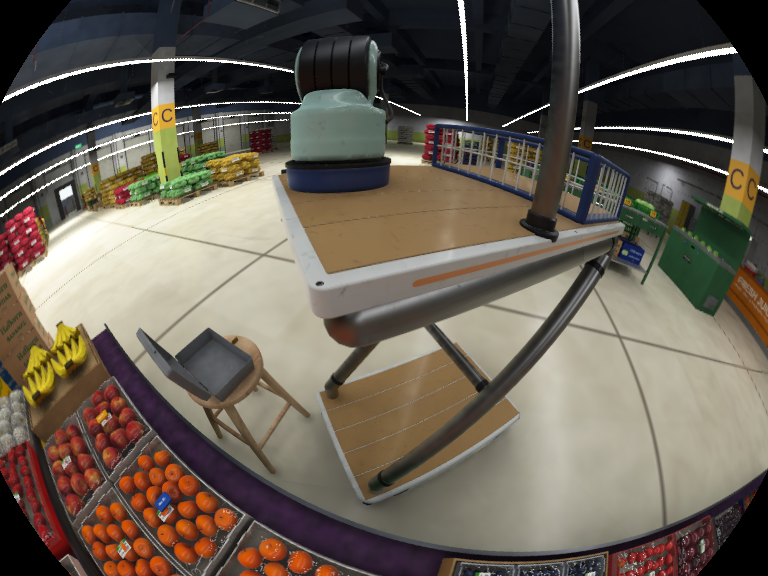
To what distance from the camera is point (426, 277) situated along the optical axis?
0.181 metres

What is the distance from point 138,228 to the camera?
312.3 centimetres

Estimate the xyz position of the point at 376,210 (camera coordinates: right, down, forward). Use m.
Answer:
(-0.008, -0.084, 0.268)

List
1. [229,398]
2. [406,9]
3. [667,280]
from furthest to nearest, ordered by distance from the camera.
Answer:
[406,9]
[667,280]
[229,398]

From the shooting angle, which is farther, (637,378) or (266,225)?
(266,225)

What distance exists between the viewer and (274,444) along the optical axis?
0.871 m

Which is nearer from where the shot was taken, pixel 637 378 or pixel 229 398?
pixel 229 398

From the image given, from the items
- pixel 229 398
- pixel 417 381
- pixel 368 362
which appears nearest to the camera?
pixel 229 398

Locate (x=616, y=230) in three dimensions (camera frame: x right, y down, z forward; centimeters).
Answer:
(49.1, -12.1, 37.3)

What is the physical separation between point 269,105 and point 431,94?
23145mm

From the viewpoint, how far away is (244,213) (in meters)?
3.270

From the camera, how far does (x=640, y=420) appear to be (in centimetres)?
81.9

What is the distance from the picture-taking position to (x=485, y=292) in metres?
0.229

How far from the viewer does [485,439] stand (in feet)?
2.636

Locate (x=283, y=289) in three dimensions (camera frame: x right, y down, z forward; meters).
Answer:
(-0.736, 0.011, 1.780)

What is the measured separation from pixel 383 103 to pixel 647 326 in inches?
827.13

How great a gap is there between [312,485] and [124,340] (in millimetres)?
1730

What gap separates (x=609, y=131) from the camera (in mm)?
10800

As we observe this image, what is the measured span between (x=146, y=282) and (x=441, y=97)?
101.204 feet

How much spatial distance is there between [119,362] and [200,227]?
2.887 m

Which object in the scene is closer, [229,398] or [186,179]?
[229,398]

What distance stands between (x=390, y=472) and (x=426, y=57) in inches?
850.06

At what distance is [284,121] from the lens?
96.391 ft
